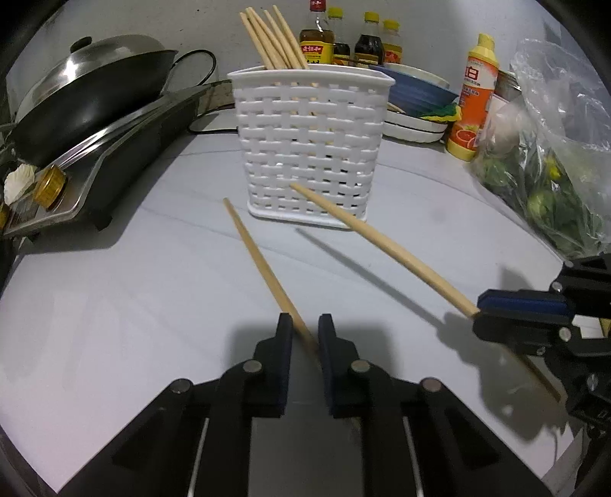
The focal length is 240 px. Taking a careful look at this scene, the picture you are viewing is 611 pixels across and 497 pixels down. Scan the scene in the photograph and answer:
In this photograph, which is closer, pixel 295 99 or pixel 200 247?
pixel 295 99

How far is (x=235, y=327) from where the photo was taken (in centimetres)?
13.2

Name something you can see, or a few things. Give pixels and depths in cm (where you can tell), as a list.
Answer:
- lidded wok [87,95]
- orange bottle [474,95]
- white woven basket [308,144]: 13.2 cm

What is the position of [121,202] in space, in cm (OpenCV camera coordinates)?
(-22.4, -7.1, 22.0)

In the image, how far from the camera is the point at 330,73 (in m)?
0.094

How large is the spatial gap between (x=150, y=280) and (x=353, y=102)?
182mm

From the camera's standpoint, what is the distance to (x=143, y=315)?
0.132 meters

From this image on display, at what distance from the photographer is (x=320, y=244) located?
174 mm

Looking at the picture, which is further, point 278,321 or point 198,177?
point 198,177

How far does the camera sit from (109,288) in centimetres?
14.4

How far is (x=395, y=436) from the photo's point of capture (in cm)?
4.5

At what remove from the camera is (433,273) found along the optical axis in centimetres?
10.1

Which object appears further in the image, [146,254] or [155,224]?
[155,224]

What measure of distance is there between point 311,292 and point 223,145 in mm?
269

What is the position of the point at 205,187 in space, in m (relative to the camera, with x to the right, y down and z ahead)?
(-0.103, -0.077, 0.226)

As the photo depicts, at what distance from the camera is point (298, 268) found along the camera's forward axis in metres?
0.160

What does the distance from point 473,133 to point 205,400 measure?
0.444m

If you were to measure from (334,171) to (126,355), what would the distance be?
184 millimetres
